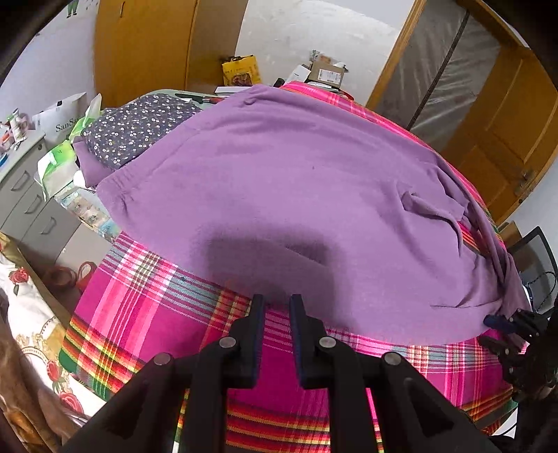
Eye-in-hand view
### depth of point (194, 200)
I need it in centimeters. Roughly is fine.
about 16 cm

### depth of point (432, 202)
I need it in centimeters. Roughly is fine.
about 26 cm

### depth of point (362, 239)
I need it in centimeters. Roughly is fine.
about 17 cm

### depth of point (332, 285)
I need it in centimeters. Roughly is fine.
about 14 cm

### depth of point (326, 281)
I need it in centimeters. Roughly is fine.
about 14 cm

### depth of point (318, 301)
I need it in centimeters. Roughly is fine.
about 13 cm

